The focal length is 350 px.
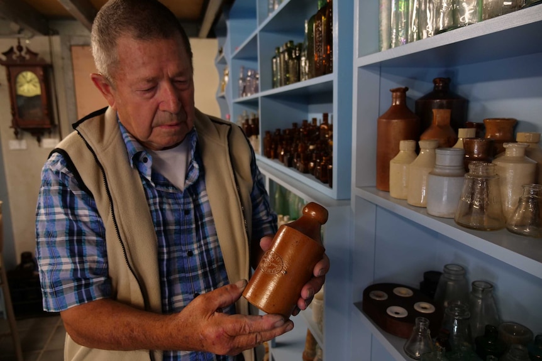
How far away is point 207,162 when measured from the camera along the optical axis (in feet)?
3.34

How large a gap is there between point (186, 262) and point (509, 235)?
2.39 feet

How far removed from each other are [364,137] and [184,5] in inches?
102

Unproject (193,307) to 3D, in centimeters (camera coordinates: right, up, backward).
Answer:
(-16, -27, -73)

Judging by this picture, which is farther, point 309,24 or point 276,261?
point 309,24

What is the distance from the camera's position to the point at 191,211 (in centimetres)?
96

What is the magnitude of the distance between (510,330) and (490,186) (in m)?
0.39

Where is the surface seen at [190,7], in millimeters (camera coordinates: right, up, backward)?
(-702, 1514, -3094)

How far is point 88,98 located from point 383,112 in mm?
3218

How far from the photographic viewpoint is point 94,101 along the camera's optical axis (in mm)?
3426

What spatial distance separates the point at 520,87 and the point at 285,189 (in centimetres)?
140

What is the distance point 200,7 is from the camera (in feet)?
10.2

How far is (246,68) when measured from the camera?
2836mm

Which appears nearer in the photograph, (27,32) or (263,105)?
(263,105)

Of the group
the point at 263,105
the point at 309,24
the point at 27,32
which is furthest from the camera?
the point at 27,32

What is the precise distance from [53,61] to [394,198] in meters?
3.57

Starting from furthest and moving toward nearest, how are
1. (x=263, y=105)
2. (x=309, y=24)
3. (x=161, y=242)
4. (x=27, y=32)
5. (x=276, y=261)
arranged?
(x=27, y=32), (x=263, y=105), (x=309, y=24), (x=161, y=242), (x=276, y=261)

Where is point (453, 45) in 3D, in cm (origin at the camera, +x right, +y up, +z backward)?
(37, 27, -71)

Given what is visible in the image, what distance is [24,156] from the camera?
334cm

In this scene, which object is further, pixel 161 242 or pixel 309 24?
pixel 309 24

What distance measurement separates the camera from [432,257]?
3.80ft

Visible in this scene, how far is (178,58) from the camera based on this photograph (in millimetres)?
859

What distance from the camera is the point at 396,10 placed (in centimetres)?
90
